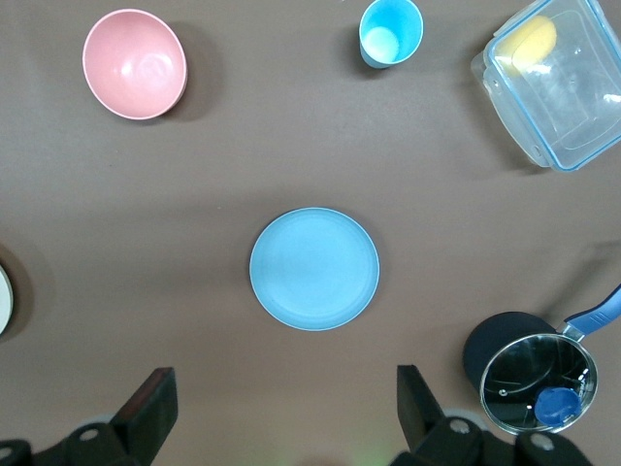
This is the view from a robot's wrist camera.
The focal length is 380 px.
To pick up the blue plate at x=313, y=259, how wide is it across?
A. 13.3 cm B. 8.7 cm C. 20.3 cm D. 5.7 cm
C
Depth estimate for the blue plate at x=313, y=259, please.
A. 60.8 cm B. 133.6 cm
A
